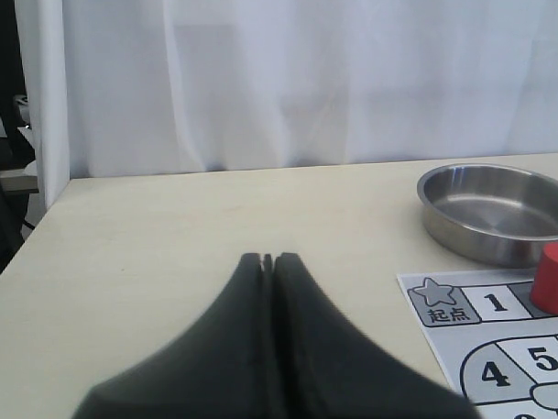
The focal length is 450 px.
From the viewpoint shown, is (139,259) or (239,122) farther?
(239,122)

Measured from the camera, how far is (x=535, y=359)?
0.36 meters

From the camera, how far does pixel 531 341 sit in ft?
1.22

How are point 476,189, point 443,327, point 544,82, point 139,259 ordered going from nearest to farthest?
1. point 443,327
2. point 139,259
3. point 476,189
4. point 544,82

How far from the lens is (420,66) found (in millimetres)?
645

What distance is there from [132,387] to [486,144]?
29.74 inches

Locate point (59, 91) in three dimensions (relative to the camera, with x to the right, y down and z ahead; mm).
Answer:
(-299, -161, 611)

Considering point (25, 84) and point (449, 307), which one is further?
point (25, 84)

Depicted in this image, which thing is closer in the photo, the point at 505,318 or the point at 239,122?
the point at 505,318

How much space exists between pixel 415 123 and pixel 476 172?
146 mm

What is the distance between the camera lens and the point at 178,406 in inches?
2.02

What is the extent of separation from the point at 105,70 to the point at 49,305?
0.33 metres

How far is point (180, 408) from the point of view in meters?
0.05

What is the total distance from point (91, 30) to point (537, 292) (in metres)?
0.60

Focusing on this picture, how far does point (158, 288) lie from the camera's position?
464 millimetres

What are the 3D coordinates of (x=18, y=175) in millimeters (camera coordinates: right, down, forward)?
(-408, -54, 711)

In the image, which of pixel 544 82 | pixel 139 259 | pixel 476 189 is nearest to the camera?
pixel 139 259

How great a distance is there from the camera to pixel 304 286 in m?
0.10

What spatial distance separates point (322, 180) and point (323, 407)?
0.62 metres

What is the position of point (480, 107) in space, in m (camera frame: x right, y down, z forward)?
(0.305, -0.154, 0.683)

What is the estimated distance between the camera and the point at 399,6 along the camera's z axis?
604mm

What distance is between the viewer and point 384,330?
1.302 ft

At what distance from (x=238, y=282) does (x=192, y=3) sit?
576mm
